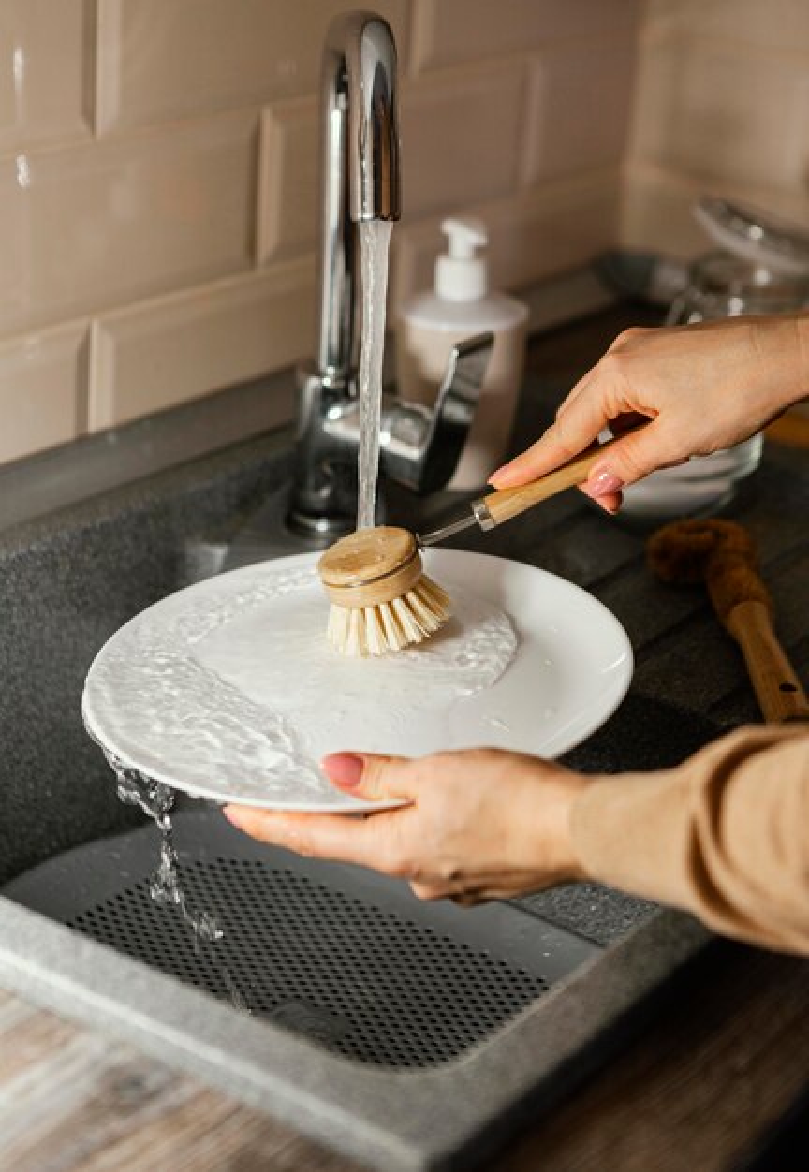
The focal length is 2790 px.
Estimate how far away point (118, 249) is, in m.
1.558
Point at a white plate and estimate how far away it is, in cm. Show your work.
Location: (311, 701)
Opposite edges: (83, 704), (630, 652)
Size in the image = sqrt((630 - 83)**2 + (704 - 652)**2) = 549 px
True size ~ 26.3 cm
Distance = focal length * true size / size in the image = 2790 * 26.3 / 549 = 133.7 cm
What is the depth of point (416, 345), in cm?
164.1
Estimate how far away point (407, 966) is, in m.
1.417
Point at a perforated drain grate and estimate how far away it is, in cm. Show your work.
Location: (323, 963)
Opposite edges: (87, 910), (521, 1008)
Size in the image = sqrt((521 - 87)**2 + (1008 - 910)**2) = 445 px
True size ~ 22.6 cm
Distance = focal length * true size / size in the image = 2790 * 22.6 / 445 = 141.7 cm
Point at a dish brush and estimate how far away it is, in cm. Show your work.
Location: (397, 575)
Opposite edges: (326, 631), (633, 429)
Size in the image = sqrt((633 - 326)**2 + (631 - 429)**2) = 367 px
True size ~ 17.9 cm
Distance = focal length * true size / size in the image = 2790 * 17.9 / 367 = 136.1 cm
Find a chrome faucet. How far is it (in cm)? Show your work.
Location: (338, 334)
Opposite edges: (353, 525), (356, 12)
Size in the image = sqrt((356 - 353)**2 + (525 - 12)**2) = 513 px
True size ~ 28.4 cm
Distance = focal length * true size / size in the image = 2790 * 28.4 / 513 = 154.5 cm
